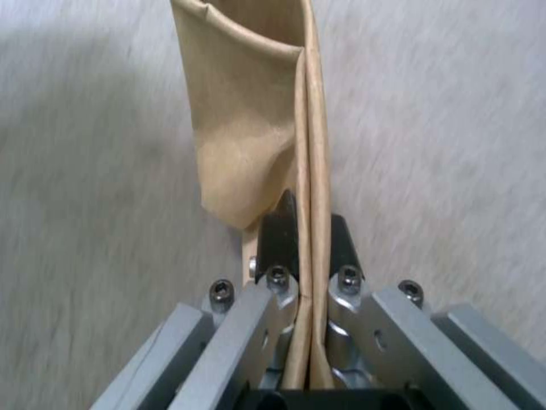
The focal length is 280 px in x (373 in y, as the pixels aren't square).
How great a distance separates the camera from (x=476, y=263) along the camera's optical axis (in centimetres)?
15.4

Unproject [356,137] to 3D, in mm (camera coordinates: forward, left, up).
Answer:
(190, -57, 34)

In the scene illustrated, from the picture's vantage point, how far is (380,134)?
19.1 centimetres

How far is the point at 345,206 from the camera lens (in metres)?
0.166

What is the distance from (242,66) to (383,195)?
10.0 cm

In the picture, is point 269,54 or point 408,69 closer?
point 269,54

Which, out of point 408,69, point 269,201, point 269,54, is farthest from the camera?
point 408,69

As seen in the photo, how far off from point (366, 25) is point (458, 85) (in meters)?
0.089

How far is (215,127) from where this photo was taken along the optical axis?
0.530 feet

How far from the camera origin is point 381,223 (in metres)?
0.160

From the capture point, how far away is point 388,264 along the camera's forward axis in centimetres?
15.3

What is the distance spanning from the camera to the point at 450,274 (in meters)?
0.153

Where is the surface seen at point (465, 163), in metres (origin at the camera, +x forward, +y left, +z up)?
(0.179, -0.126, 0.019)

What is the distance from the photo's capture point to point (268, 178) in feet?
0.496

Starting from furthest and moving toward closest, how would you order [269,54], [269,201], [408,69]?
1. [408,69]
2. [269,201]
3. [269,54]

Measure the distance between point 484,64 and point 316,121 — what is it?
0.203 meters

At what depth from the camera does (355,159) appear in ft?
0.594

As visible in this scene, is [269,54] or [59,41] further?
[59,41]

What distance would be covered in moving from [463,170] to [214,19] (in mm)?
165

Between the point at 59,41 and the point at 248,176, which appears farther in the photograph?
the point at 59,41

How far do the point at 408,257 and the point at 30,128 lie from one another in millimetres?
304

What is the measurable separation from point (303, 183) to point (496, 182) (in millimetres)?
142

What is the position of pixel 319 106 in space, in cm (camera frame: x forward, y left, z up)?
(11.3, -1.9, 3.0)
